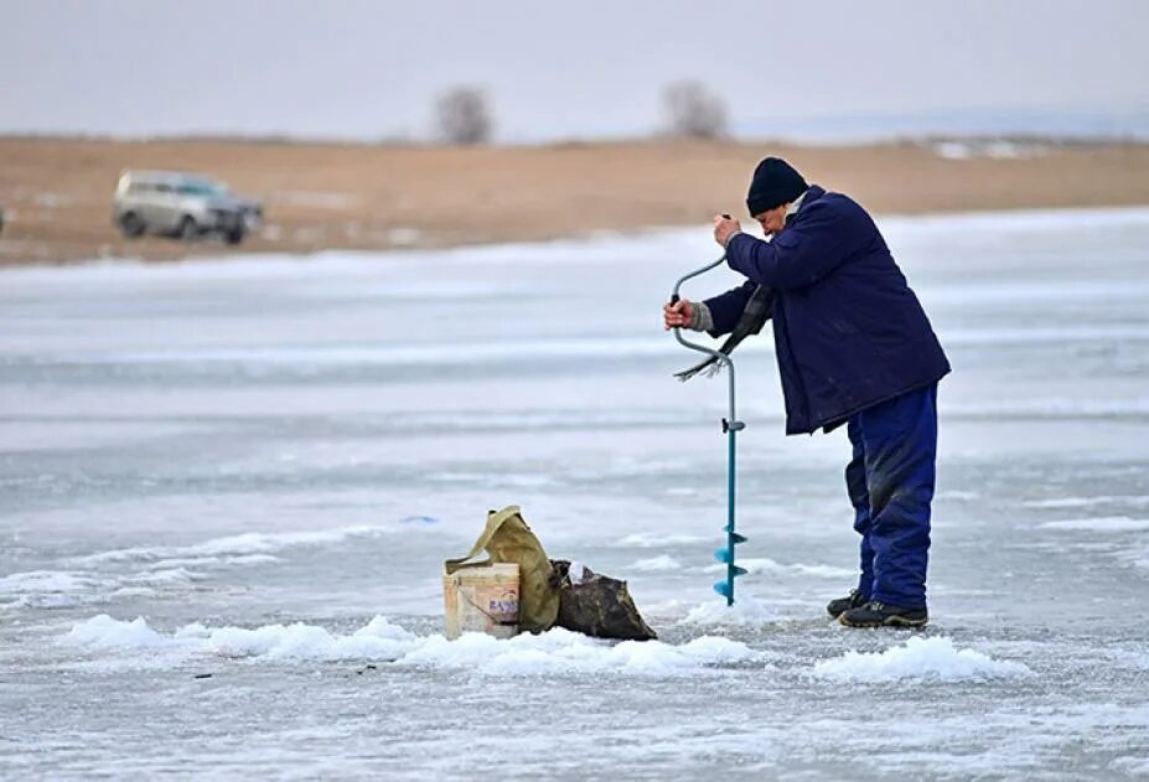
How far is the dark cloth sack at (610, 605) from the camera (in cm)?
1650.0
